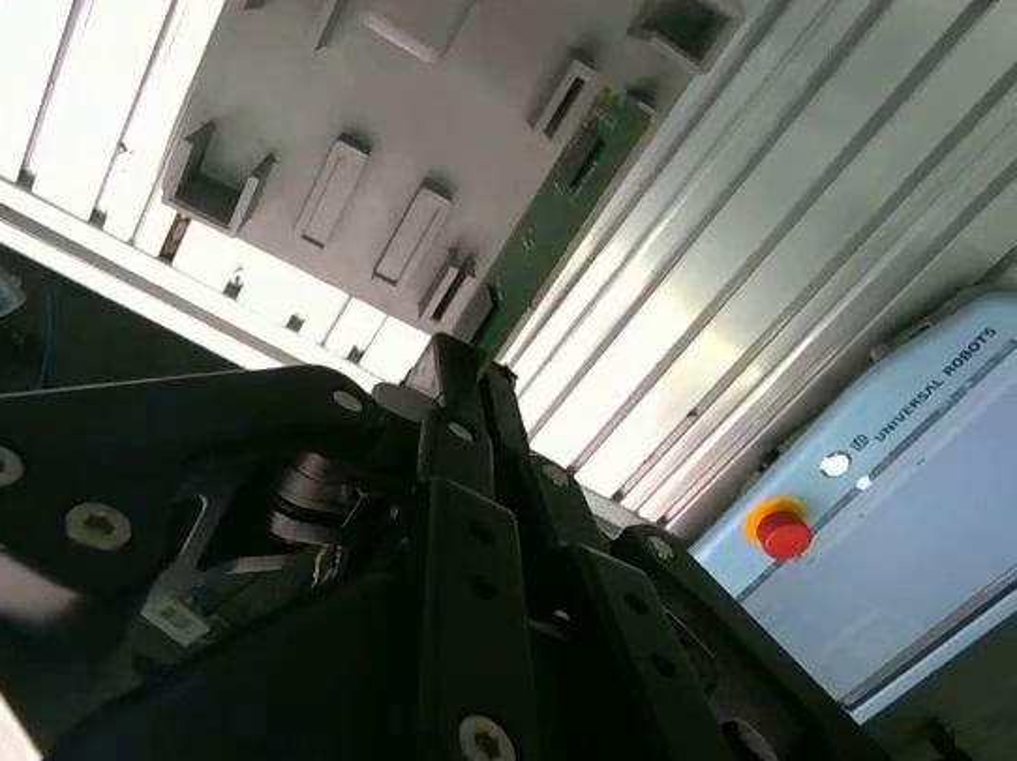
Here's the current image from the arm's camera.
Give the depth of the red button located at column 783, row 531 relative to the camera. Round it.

about 43 cm

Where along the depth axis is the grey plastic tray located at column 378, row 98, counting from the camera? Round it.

about 36 cm

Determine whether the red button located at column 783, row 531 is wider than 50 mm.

nope

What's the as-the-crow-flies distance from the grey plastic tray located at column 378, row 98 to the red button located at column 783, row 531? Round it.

about 33 cm

